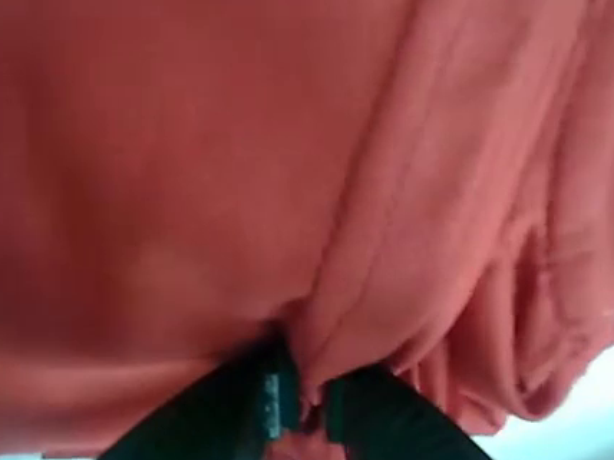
**The surface at [182, 442] and the surface at [350, 374]: which one is nearer to the camera? Reply in plain English.**
The surface at [182, 442], I think.

**What distance is the surface at [238, 401] from the camera at? Answer in cm. Reply in plain English.**
Its depth is about 11.0cm.

**If you measured straight from the surface at [613, 197] to the surface at [395, 434] with a ruler, what would you get? Answer in cm. Reply in plain English.**
It's about 5.7cm.

